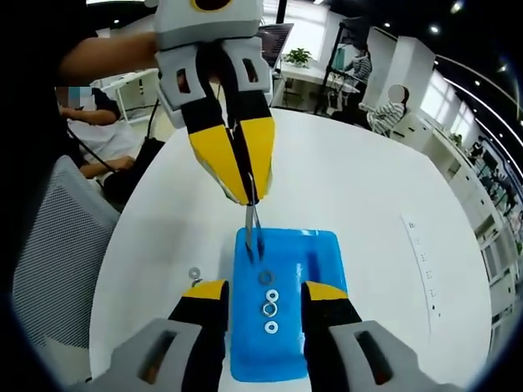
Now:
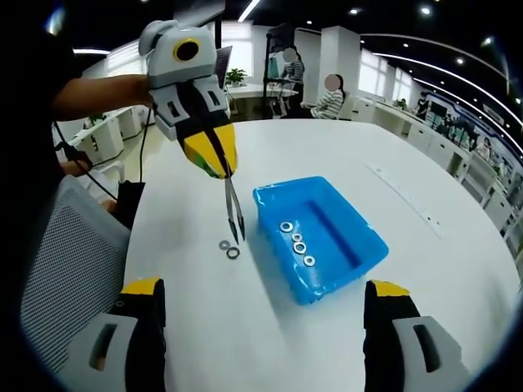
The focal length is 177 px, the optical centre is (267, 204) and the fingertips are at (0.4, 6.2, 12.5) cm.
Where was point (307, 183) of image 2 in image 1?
[312, 236]
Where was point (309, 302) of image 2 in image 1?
[241, 380]
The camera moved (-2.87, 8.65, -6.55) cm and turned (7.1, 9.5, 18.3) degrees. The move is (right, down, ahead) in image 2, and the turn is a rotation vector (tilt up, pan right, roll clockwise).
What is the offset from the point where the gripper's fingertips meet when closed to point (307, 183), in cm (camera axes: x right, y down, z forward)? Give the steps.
Same point in image 1: (312, 236)
Lens distortion: small
Without the rotation = (312, 236) rotated by (-7.1, -9.5, -18.3) degrees = (294, 246)
Disparity in y = 246 − 183 = 63 px
Pixels from centre = 246 − 204 = 42 px
Depth = (focal length × move down − pixels from centre × move ahead) / disparity = (177 × 8.65 − 42 × (-6.55)) / 63 = (1531.05 − (-275.1)) / 63 = 1806.15 / 63 = 28.7 cm
Right of the camera ≈ 6.7 cm
Down from the camera ≈ -3.5 cm
Offset = (right, down, depth) − fingertips = (6.7, -3.5, 28.7) − (0.4, 6.2, 12.5) = (6.3, -9.7, 16.2) cm
If I closed now, would that point be between the fingertips? no
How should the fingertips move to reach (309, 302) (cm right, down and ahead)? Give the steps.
Same point in image 1: (241, 380)
Lens distortion: too large to triangulate
Estimated depth ≈ 17.4 cm
Right of the camera ≈ 4.8 cm
Down from the camera ≈ 11.1 cm
Offset = (right, down, depth) − fingertips = (4.8, 11.1, 17.4) − (0.4, 6.2, 12.5) = (4.4, 4.9, 4.9) cm
If I closed now, would that point be between the fingertips? no
